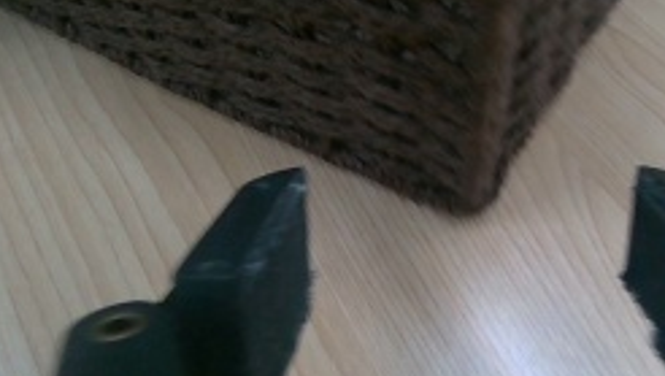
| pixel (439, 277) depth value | 18.3 cm |
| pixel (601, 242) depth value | 17.9 cm |
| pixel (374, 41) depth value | 15.0 cm |
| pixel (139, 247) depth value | 20.4 cm |
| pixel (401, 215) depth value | 19.5 cm |
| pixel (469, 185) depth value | 17.5 cm |
